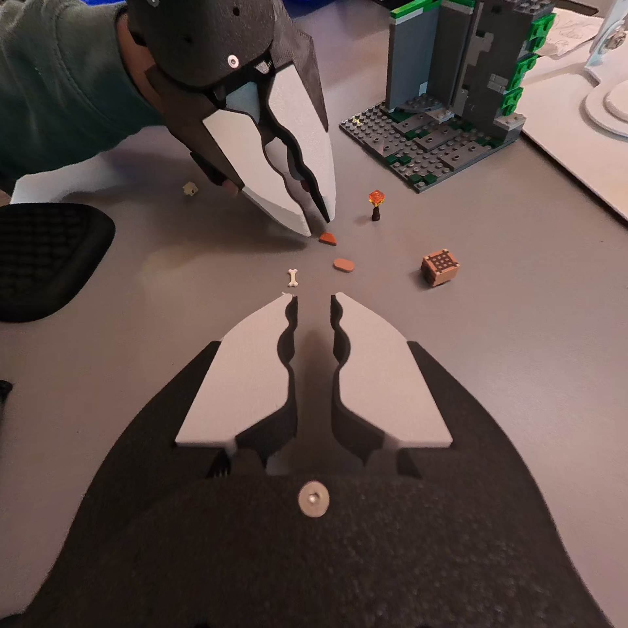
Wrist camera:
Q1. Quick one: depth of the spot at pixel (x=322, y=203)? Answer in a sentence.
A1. The camera sees the spot at pixel (x=322, y=203) at a depth of 7.3 in.

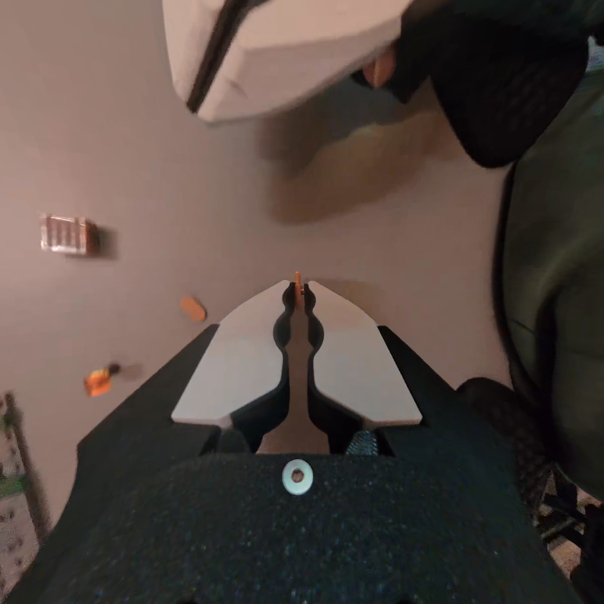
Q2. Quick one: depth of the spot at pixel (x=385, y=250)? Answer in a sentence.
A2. The camera sees the spot at pixel (x=385, y=250) at a depth of 7.7 in.

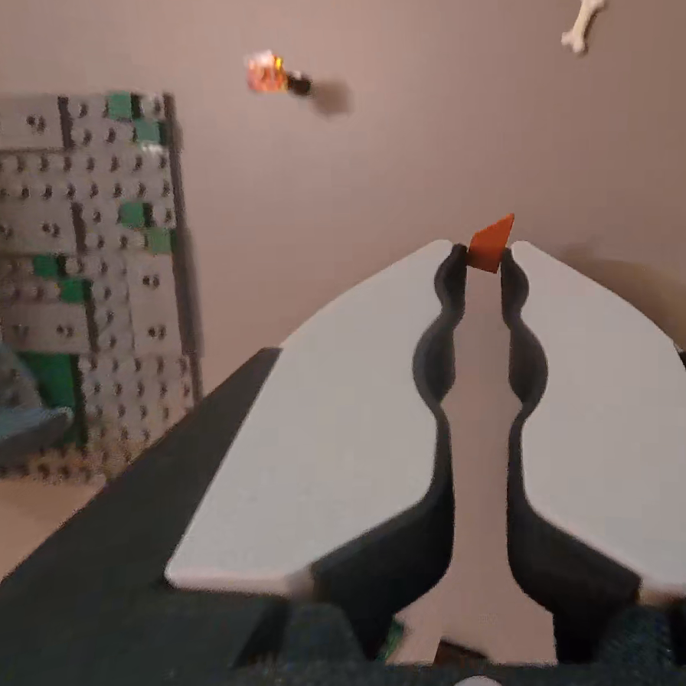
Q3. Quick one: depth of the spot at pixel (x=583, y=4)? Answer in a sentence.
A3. The camera sees the spot at pixel (x=583, y=4) at a depth of 5.7 in.

